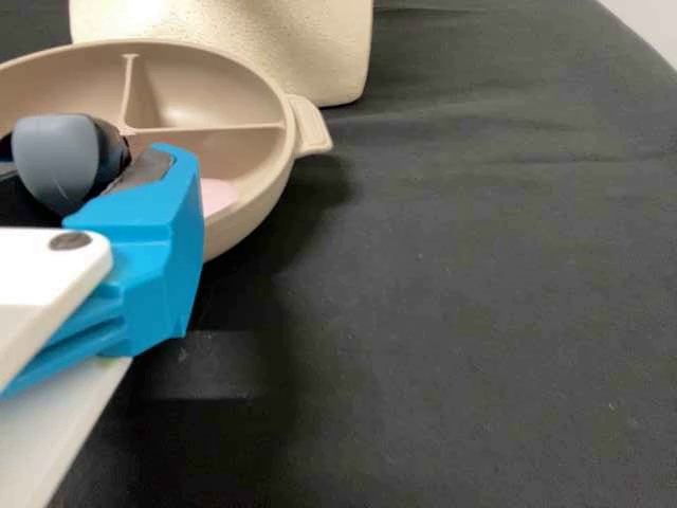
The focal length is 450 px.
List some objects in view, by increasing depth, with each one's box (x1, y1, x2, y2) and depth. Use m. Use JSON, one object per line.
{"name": "beige divided bowl", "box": [0, 40, 332, 260], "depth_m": 0.242}
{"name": "pink object", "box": [200, 178, 238, 219], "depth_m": 0.253}
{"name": "cream textured container", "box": [70, 0, 373, 106], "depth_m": 0.317}

